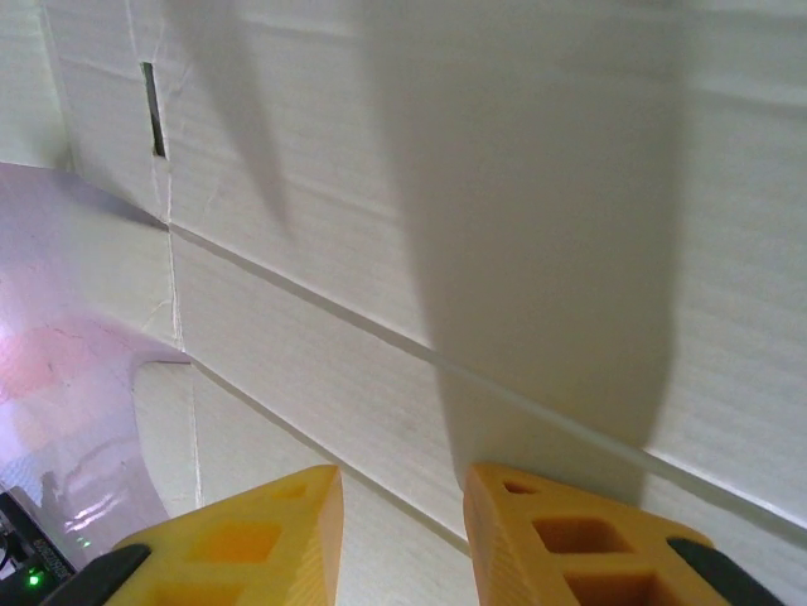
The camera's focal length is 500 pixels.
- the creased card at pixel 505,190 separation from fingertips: 2.3 in.
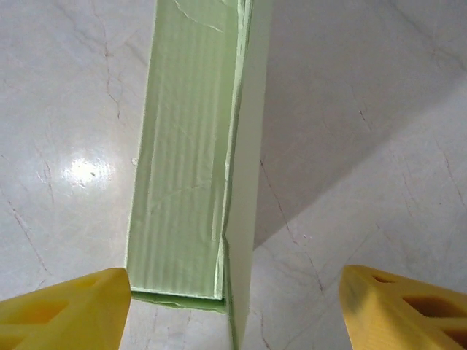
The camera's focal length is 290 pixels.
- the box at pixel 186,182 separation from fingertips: 1.6 in.
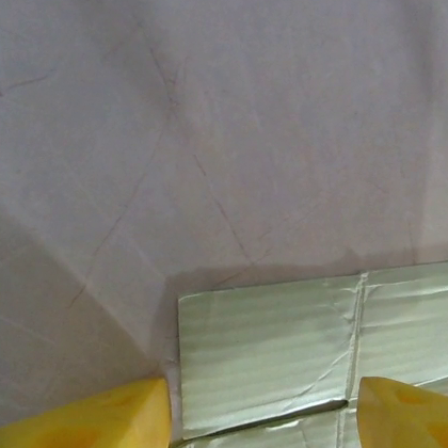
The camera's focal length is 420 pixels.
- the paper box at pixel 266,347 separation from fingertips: 0.5 in.
